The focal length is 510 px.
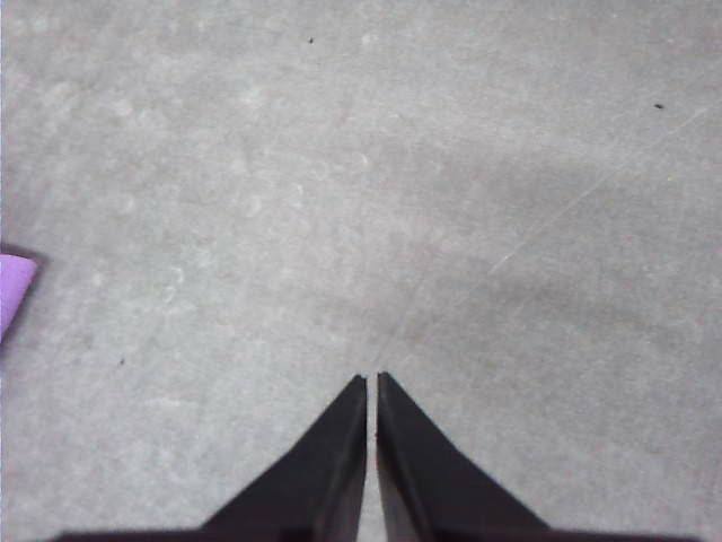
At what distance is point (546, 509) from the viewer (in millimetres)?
247

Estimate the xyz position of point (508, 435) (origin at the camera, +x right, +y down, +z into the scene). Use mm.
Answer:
(70, 84, 260)

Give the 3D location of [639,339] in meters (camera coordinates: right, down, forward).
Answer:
(0.139, 0.036, 0.267)

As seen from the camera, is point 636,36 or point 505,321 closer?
point 505,321

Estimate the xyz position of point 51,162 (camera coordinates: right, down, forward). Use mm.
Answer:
(-215, -72, 345)

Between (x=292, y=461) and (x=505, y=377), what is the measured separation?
204 mm

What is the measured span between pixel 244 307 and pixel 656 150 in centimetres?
25.6

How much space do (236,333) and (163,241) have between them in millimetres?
79

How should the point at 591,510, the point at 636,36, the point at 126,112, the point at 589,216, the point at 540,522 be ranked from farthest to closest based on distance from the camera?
1. the point at 126,112
2. the point at 636,36
3. the point at 589,216
4. the point at 591,510
5. the point at 540,522

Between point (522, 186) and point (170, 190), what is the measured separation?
219 millimetres

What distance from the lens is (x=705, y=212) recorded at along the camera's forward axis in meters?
0.283

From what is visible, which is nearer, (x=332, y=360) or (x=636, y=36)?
(x=332, y=360)

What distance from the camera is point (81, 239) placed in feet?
1.063

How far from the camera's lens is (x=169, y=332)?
29.8cm

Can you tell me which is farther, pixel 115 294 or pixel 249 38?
pixel 249 38

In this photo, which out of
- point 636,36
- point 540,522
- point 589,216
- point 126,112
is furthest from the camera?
point 126,112

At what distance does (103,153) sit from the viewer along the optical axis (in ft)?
1.123

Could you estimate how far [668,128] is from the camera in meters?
0.301

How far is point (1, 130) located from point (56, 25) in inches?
3.66

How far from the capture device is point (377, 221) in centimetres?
30.4

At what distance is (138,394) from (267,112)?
0.627ft

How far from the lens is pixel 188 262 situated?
310 mm

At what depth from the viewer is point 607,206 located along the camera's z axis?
290 mm
